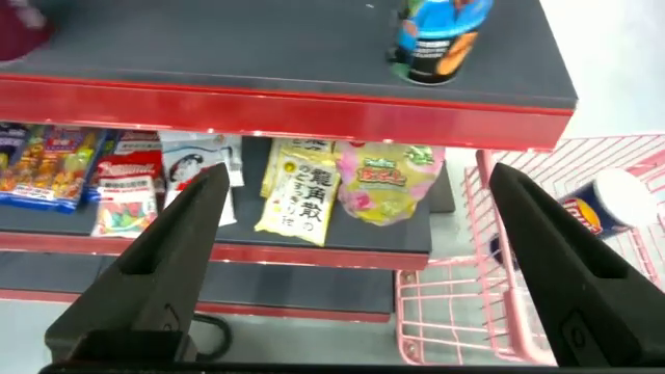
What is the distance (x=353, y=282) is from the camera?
101.4 centimetres

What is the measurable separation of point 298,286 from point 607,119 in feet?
5.04

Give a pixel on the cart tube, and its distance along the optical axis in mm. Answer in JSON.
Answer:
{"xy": [613, 203], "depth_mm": 363}

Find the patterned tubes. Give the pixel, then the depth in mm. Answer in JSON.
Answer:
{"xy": [436, 37], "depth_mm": 238}

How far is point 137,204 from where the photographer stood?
0.65 m

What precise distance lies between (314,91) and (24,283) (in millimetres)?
1193

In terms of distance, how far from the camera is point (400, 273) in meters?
1.02

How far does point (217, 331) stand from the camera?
40.39 inches

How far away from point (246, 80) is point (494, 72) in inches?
7.97

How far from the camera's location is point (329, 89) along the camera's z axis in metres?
0.27

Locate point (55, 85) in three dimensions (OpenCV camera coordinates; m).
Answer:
(-0.221, -0.084, 0.272)

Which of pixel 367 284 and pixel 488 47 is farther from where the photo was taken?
pixel 367 284

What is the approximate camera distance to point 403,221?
0.67 m

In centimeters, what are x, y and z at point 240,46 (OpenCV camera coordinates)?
(-7.7, -12.2, 28.8)

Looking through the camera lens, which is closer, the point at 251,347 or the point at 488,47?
the point at 488,47

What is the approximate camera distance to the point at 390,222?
26.23 inches

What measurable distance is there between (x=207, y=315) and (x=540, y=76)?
1036mm

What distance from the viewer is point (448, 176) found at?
4.286 ft

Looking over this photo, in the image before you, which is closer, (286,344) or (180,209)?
(180,209)
